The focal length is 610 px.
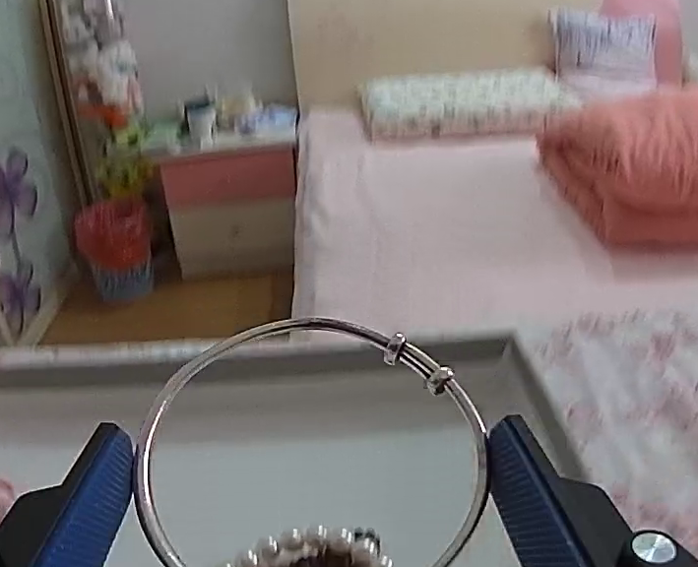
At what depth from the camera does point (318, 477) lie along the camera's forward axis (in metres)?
0.25

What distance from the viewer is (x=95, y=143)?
2040 mm

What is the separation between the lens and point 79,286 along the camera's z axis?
2053 millimetres

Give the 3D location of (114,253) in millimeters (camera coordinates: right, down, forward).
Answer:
(-756, -96, 1865)

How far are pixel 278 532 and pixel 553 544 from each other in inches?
6.50

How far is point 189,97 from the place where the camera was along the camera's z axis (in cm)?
211.3

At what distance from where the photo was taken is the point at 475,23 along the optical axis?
6.466 feet

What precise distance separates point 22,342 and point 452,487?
69.69 inches

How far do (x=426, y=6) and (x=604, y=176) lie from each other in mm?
1172

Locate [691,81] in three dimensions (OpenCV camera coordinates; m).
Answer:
(1.367, -0.786, 2.034)

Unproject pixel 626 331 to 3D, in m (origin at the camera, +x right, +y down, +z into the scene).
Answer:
(0.163, 0.028, 0.330)

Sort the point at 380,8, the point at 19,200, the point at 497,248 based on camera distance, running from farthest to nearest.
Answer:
the point at 380,8 → the point at 19,200 → the point at 497,248

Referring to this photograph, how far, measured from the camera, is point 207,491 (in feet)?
0.81

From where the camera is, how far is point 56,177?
6.500ft

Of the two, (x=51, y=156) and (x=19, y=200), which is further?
(x=51, y=156)

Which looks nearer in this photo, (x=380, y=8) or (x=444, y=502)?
(x=444, y=502)

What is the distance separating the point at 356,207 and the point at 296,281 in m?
0.29

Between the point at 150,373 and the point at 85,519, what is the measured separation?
20.5 centimetres

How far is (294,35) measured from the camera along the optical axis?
196.3cm

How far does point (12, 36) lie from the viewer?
165.5 cm

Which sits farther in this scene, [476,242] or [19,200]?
[19,200]

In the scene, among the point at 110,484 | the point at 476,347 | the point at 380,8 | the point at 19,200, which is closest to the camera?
the point at 110,484

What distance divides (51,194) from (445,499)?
205.6cm
